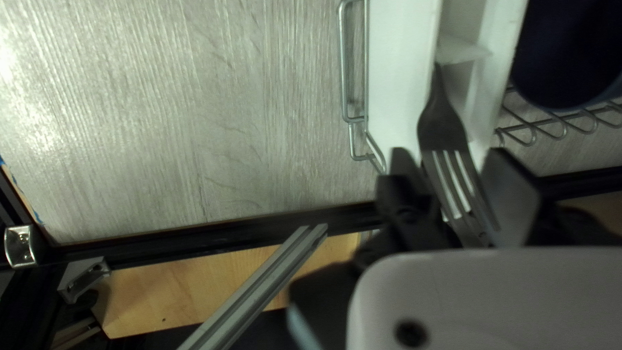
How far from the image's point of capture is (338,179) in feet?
1.06

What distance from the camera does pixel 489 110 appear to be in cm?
18.1

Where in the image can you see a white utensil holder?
[399, 78]

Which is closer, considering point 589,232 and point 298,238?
point 589,232

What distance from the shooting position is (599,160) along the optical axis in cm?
38.0

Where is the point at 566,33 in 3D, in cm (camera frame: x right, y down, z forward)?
(18.1, -9.8, 24.5)

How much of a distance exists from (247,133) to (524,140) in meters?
0.27

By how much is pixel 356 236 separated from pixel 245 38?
0.756ft

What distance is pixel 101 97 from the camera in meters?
0.24

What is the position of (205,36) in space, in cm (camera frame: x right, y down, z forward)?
(-6.7, -9.0, 23.0)

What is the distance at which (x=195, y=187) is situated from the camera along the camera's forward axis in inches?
11.76

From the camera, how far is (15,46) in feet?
0.70

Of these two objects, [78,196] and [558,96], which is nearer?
[558,96]

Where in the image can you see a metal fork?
(445, 126)

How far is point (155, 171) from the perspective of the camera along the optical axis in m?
0.28

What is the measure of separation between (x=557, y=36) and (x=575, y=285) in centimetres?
24.1

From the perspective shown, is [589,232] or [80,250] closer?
[589,232]

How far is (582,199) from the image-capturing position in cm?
41.0

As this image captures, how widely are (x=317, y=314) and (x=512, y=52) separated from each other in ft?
0.49
